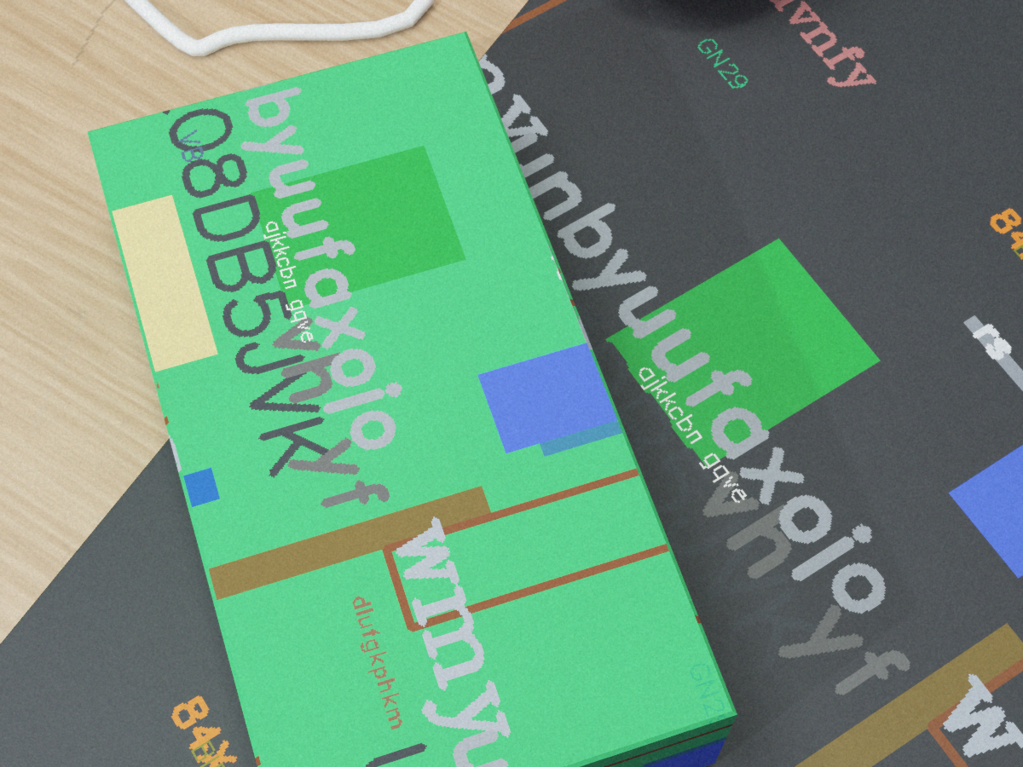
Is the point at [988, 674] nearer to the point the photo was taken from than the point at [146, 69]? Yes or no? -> Yes
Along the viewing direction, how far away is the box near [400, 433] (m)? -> 0.354
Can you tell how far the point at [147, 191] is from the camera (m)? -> 0.380
